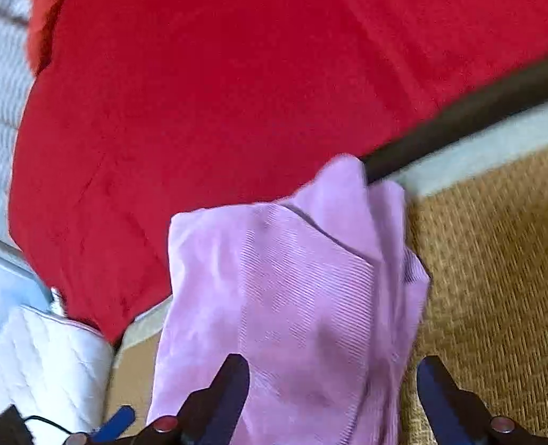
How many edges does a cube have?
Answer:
A cube has 12 edges.
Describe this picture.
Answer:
A folded pinkish-purple cloth lies on a tan woven surface beside a large red fabric item, with dark gripper fingers at the bottom edge.
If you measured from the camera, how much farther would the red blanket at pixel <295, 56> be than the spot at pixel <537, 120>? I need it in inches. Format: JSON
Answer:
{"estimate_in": 3.1}
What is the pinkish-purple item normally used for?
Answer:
It looks like a cloth or towel, which is normally used for wiping or drying.
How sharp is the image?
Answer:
Somewhat soft and grainy
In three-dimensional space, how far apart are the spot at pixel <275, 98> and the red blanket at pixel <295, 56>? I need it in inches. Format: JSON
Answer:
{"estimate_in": 1.8}
